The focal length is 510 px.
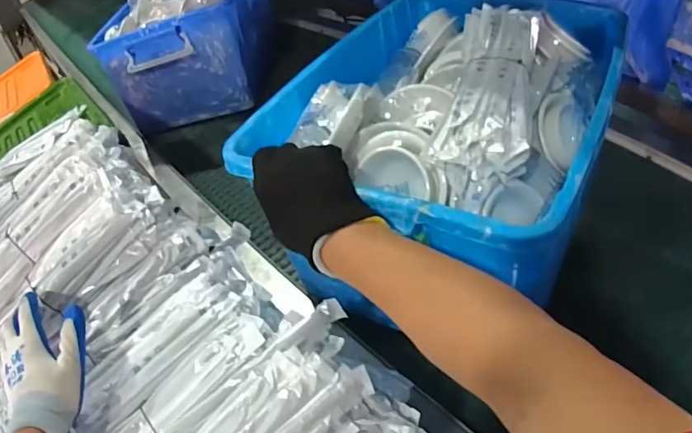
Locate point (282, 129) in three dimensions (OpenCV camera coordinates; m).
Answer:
(-0.080, -0.108, 0.623)

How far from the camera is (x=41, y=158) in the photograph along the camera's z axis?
703mm

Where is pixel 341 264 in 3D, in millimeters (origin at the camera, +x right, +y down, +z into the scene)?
(-4, 38, 398)

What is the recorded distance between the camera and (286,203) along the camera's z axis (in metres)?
0.450

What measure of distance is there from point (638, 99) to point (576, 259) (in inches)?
17.91

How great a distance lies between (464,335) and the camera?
305 millimetres

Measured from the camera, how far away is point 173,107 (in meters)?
1.180

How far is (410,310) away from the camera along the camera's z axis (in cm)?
34.5

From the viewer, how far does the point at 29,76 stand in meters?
1.222

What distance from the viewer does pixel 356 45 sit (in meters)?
0.726

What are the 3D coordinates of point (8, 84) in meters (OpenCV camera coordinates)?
(-1.059, -0.417, 1.278)

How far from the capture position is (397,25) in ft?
2.651

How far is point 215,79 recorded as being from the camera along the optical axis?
1.135 metres
